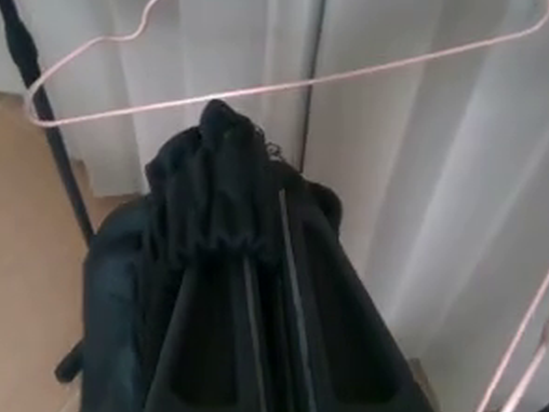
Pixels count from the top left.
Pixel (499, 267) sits 96.9 cm from the camera.
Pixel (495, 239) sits 96.2 cm from the camera.
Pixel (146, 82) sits 111.7 cm from the camera.
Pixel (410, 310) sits 114.1 cm from the camera.
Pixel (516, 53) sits 66.5 cm from the camera.
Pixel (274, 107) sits 94.2 cm from the camera.
